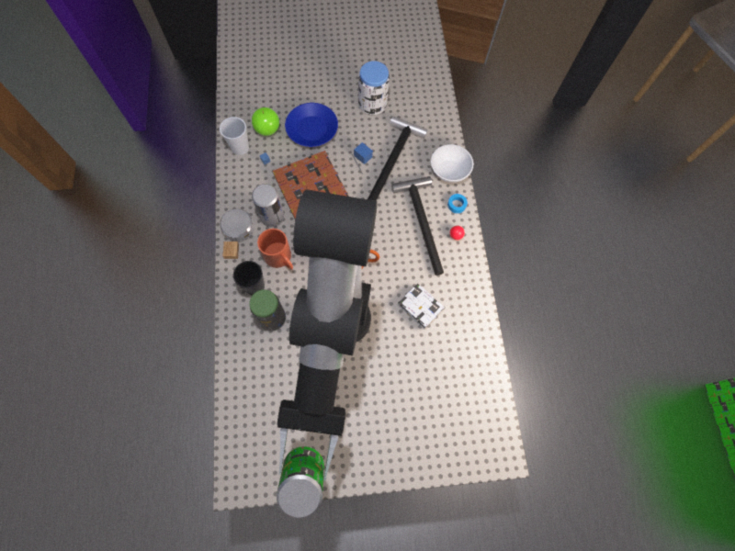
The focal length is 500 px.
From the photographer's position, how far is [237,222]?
4.341 ft

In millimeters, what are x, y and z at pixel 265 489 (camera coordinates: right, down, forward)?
(-232, 485, 1132)

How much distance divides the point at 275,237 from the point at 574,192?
1.487 m

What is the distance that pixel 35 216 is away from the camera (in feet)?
6.911

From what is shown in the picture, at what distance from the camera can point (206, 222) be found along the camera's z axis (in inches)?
83.20

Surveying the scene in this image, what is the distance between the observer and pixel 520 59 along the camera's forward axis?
2.457 m

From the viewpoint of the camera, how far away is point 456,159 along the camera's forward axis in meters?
1.437

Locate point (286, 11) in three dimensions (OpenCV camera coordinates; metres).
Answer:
(-0.265, -0.862, 1.629)

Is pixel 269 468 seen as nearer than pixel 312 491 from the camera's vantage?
No

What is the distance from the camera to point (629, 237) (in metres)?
2.132

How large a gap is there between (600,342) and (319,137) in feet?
4.441

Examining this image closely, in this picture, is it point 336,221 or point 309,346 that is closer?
point 336,221

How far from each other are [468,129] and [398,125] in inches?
37.54

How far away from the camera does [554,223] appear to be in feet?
7.045

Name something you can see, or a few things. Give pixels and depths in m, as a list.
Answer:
- jar (373, 87): 1.384 m
- block (363, 152): 1.409 m
- can (236, 225): 1.320 m
- bowl (451, 163): 1.438 m

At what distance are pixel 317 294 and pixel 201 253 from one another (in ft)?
4.758

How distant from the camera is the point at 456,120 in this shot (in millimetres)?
1494

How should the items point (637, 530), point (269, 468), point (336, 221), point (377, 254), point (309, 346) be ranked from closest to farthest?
1. point (336, 221)
2. point (309, 346)
3. point (269, 468)
4. point (377, 254)
5. point (637, 530)
